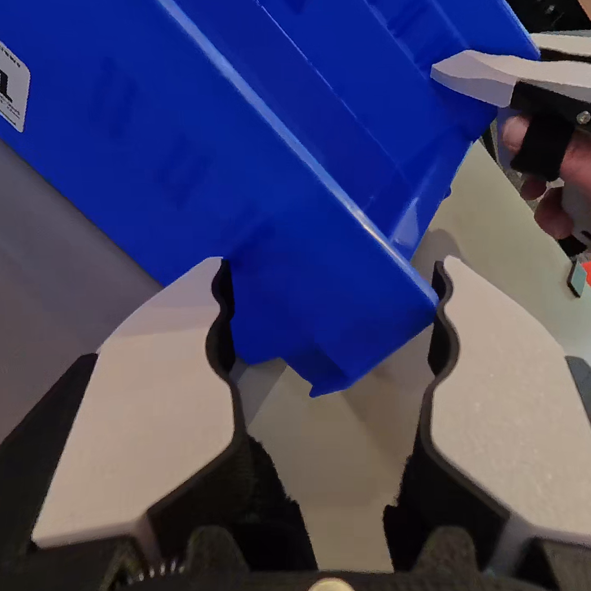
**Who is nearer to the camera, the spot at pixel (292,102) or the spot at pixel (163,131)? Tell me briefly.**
The spot at pixel (163,131).

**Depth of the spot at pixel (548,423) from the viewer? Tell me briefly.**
About 7.2cm from the camera.

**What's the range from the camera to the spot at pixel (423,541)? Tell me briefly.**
19.1cm, roughly.

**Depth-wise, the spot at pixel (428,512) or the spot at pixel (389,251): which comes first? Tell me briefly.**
The spot at pixel (428,512) is closer to the camera.

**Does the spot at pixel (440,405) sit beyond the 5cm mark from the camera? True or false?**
true

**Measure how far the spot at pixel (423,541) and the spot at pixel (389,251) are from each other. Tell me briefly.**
Best guess: 14.6cm.

